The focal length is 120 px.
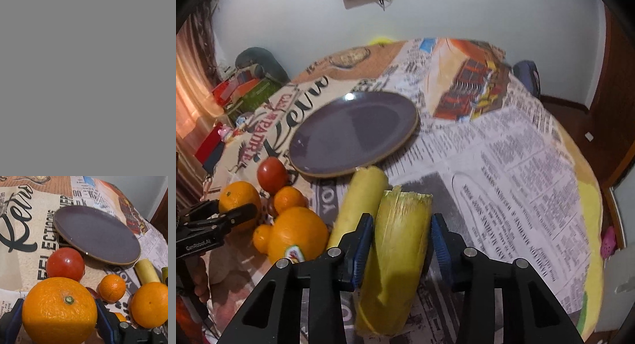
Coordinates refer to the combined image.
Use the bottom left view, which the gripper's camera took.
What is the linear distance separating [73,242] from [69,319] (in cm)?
13.3

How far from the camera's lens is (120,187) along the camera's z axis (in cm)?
139.5

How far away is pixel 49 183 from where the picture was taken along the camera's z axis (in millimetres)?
386

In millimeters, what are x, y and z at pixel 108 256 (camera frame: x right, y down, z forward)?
(41, -6, 206)

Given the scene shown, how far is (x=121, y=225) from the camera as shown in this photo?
0.30 meters

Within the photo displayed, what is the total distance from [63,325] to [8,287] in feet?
0.33

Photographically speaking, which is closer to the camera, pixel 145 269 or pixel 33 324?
pixel 33 324

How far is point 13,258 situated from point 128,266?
0.20 metres

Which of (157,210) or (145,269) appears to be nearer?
(145,269)

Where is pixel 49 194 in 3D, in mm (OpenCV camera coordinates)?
(-98, -213, 338)

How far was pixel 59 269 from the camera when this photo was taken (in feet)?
0.44

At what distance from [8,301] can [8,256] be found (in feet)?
0.23

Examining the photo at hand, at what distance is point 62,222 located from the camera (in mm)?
223

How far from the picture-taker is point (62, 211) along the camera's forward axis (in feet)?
0.81

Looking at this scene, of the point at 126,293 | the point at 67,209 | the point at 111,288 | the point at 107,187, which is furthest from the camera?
the point at 107,187

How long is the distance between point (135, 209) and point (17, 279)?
22.82 inches

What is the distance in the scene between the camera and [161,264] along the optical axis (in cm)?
27.6

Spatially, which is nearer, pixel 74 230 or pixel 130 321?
pixel 130 321

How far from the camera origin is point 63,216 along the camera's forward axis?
24.3cm

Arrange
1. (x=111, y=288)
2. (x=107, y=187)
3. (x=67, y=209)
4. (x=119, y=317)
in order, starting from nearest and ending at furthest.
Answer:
(x=119, y=317) → (x=111, y=288) → (x=67, y=209) → (x=107, y=187)

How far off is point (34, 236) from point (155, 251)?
30.9 centimetres

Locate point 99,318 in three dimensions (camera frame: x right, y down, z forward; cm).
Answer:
(1.4, 4.7, 9.1)

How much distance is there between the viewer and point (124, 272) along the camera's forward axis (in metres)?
0.21
